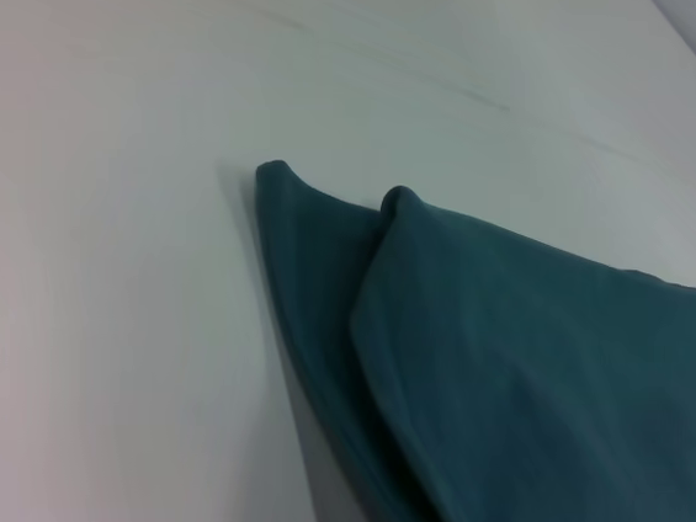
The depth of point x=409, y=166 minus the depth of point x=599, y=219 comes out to -10.4 centimetres.
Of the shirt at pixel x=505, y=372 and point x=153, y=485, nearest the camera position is point x=153, y=485.
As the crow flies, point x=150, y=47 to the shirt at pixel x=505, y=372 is 20.5 centimetres.
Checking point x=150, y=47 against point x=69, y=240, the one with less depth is point x=69, y=240.
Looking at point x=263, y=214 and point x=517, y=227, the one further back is point x=517, y=227.
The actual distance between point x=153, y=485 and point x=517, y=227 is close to 27.3 centimetres.
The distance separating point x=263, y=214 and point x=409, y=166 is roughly 12.1 centimetres.
